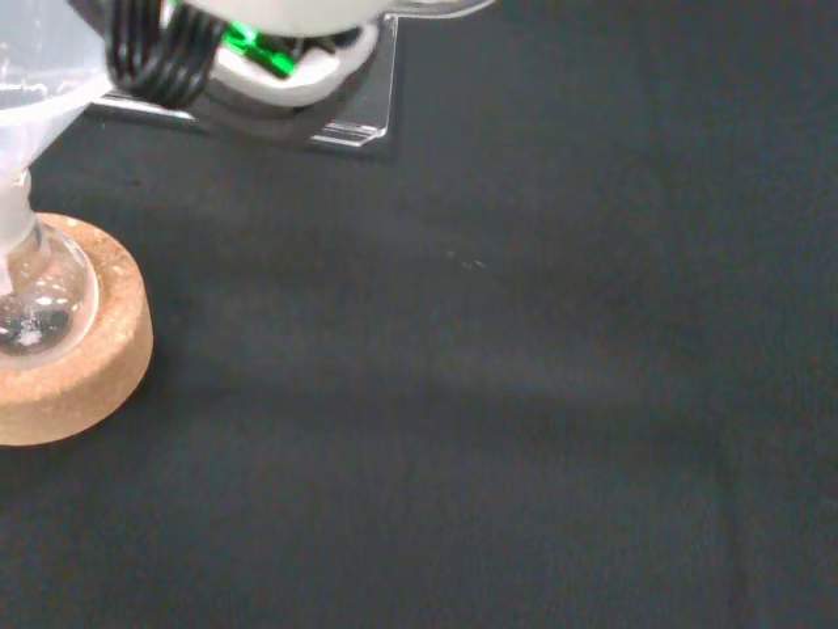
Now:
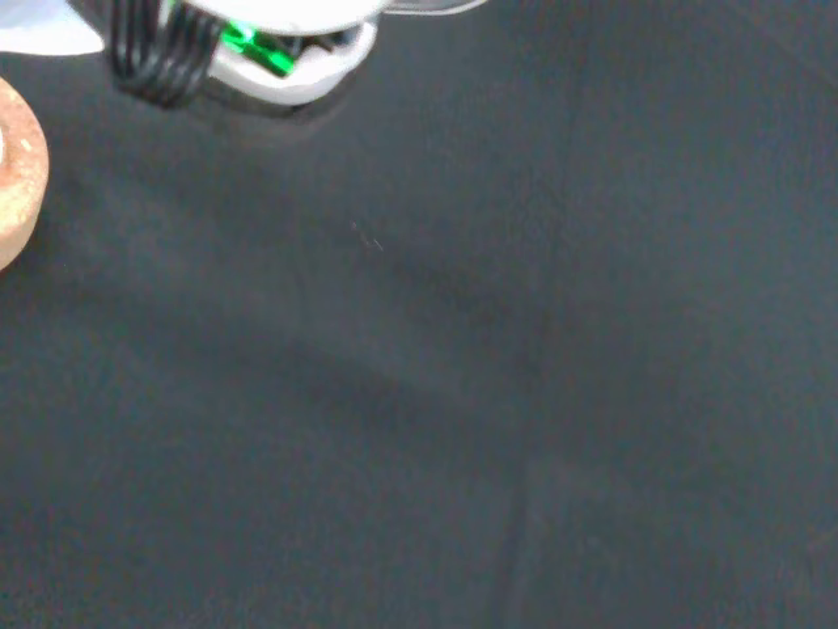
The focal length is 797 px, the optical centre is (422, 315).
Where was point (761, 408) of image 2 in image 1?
out of view
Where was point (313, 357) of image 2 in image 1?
[447, 390]
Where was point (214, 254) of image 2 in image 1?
[322, 323]
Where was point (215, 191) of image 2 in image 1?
[308, 266]
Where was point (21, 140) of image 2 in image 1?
[113, 268]
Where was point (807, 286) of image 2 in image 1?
out of view
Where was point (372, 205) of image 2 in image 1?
[464, 230]
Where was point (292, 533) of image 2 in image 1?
[478, 573]
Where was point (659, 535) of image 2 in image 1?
out of view
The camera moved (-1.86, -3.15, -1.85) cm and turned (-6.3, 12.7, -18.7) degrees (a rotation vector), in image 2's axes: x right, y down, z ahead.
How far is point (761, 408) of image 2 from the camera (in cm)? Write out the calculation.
Match in image 1: out of view, so can't triangulate
Estimated depth: about 47.1 cm
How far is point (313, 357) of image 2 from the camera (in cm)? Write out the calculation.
Match in image 1: (447, 390)
Lens distortion: small
With the camera's turn undone = (447, 390) rotated by (6.3, -12.7, 18.7) degrees = (260, 279)
Disparity in y = 279 - 357 = -78 px
Pixels from centre = 279 - 315 = -36 px
Depth = (focal length * move down - pixels from centre * move ahead) / disparity = (797 * (-3.15) - (-36) * (-1.85)) / (-78) = (-2510.55 - 66.6) / (-78) = -2577.15 / (-78) = 33.0 cm
